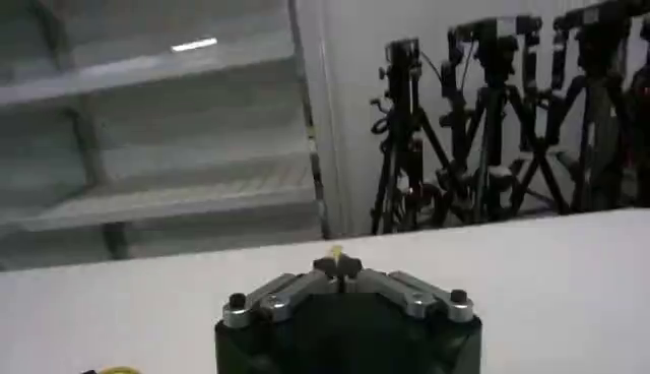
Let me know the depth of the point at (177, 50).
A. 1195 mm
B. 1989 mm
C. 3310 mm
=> A
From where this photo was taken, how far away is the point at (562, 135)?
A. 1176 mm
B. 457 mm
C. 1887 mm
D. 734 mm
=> A
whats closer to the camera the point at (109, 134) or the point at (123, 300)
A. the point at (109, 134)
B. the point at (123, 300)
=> B
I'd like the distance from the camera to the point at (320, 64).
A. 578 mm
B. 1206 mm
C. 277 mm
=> B
